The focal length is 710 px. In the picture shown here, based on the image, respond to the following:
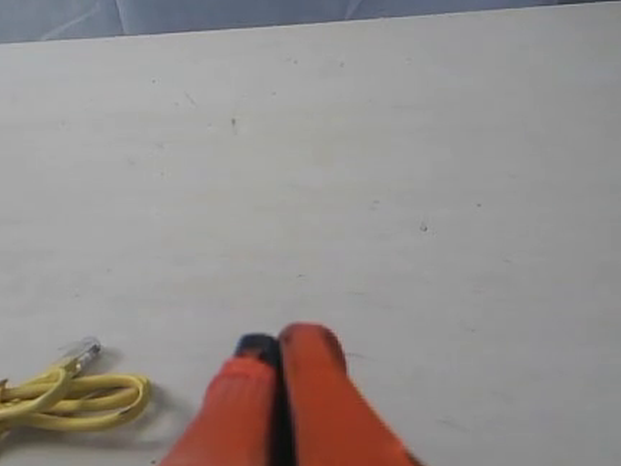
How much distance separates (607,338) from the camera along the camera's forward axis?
34.5cm

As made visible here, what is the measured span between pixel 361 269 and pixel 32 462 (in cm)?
18.7

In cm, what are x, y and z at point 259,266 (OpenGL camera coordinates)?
(-2.9, -1.9, -39.6)

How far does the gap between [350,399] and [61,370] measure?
25.6cm

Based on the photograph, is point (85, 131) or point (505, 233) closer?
point (505, 233)

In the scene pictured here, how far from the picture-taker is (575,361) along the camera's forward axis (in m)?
0.34

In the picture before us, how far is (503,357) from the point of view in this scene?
0.34 m

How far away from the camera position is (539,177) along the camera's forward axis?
0.45 meters

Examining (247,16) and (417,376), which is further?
(247,16)

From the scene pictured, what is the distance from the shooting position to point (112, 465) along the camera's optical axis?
0.30m

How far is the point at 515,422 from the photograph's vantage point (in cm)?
31.3

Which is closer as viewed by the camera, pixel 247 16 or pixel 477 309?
pixel 477 309

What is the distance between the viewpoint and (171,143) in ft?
1.66

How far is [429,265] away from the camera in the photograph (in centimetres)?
39.0

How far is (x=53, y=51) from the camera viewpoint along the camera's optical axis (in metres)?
0.64

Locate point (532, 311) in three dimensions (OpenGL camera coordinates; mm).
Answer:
(109, -38, -361)

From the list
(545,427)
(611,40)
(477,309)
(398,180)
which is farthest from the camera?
(611,40)

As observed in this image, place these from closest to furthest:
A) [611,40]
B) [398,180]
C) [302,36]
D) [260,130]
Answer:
1. [398,180]
2. [260,130]
3. [611,40]
4. [302,36]

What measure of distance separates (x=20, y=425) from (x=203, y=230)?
0.16 m

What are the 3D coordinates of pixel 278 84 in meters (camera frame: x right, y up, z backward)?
(-0.026, 0.120, -0.563)

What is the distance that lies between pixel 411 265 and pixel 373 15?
45.3cm

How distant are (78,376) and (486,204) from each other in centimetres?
24.8

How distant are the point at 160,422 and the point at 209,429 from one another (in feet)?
0.81
